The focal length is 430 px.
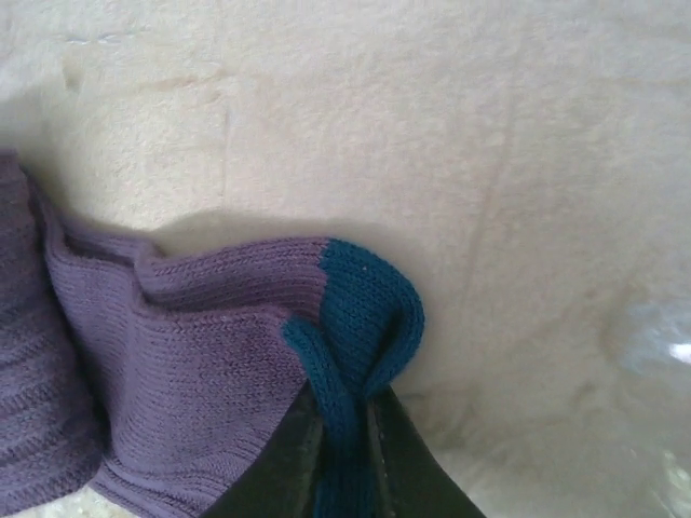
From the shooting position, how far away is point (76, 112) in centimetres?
11.1

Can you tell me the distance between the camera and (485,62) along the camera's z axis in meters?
0.07

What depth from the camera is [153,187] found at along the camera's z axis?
107 millimetres

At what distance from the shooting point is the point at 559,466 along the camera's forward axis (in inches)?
3.34

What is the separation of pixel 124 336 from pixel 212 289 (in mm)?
29

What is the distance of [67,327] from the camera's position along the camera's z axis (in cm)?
11.0

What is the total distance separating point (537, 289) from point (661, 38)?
44mm

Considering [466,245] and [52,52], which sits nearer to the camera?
[466,245]

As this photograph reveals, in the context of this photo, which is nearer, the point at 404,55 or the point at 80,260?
the point at 404,55

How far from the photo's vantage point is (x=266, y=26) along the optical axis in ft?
0.29

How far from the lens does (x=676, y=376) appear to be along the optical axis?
74mm

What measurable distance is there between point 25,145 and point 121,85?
0.04 metres

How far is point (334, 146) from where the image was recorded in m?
0.09

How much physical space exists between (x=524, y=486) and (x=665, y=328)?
0.141 feet

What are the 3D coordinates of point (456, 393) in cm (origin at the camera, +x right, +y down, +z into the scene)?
(2.4, 2.9, 9.0)

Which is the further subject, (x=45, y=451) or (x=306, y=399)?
(x=45, y=451)

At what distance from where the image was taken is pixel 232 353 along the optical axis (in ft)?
0.29

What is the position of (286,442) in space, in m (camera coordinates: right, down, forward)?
(-0.008, 0.028, 0.063)

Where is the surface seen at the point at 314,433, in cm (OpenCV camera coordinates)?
(-0.4, 2.8, 6.6)

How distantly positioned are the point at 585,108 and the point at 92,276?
112 mm

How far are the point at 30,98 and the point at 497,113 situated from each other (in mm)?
122
